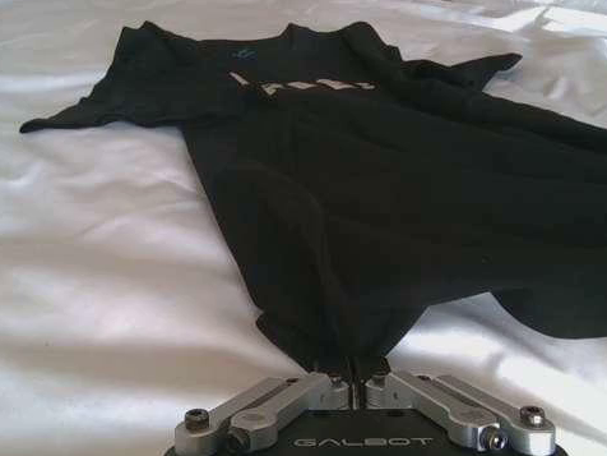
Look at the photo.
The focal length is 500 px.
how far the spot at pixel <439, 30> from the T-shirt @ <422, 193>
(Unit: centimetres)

approximately 62.8 cm

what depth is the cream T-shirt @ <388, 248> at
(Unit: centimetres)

This image doesn't seem to have a cream T-shirt in it.

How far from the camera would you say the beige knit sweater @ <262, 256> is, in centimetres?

This photo doesn't show any beige knit sweater.

